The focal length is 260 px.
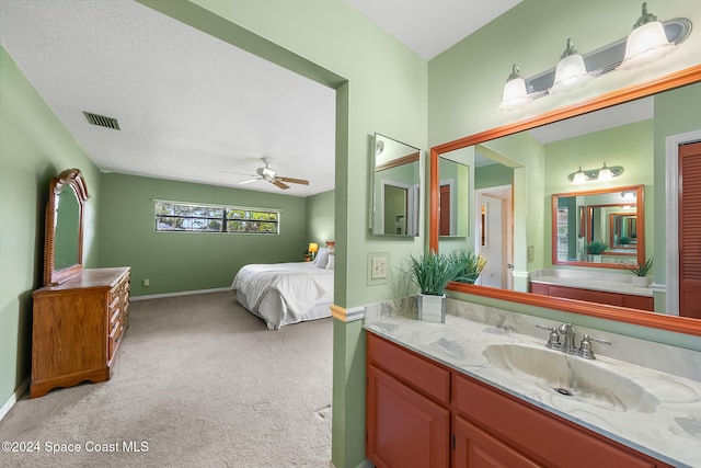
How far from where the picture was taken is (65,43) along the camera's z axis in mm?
1653

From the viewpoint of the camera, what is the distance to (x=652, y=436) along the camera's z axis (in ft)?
2.07

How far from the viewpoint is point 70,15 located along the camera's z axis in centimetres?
144

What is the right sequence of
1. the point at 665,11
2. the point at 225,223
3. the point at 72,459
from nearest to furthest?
the point at 665,11, the point at 72,459, the point at 225,223

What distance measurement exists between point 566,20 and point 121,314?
170 inches

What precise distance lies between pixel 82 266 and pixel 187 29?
144 inches

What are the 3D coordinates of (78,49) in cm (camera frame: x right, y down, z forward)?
(-178, -120, 171)

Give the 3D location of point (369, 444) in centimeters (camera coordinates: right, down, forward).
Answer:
(10, 113, 140)

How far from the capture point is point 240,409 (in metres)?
1.95

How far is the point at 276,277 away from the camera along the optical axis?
12.6 ft

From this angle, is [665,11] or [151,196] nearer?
[665,11]

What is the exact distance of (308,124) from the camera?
112 inches

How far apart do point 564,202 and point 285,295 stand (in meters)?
3.30

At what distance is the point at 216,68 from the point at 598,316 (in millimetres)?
2654

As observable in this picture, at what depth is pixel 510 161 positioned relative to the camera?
1446 mm

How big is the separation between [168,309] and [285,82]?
432cm

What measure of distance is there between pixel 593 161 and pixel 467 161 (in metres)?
0.57

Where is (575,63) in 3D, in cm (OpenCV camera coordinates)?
(94, -71, 109)

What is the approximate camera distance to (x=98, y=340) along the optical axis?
226 cm

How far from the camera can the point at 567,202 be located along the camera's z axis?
1.31 meters

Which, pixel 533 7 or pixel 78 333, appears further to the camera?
pixel 78 333

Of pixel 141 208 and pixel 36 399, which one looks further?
pixel 141 208

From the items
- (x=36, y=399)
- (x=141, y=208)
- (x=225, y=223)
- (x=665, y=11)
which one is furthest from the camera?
(x=225, y=223)
